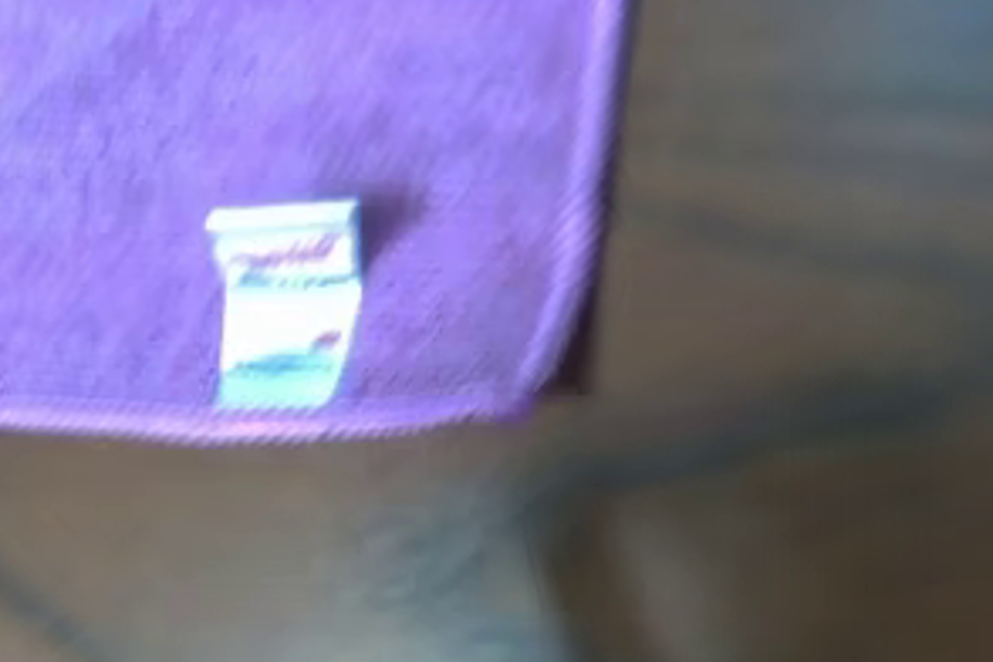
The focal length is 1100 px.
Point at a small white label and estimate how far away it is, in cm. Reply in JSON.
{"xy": [288, 248], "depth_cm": 17.2}
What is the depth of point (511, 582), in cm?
15.5
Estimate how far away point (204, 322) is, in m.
0.175
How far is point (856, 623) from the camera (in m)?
0.139
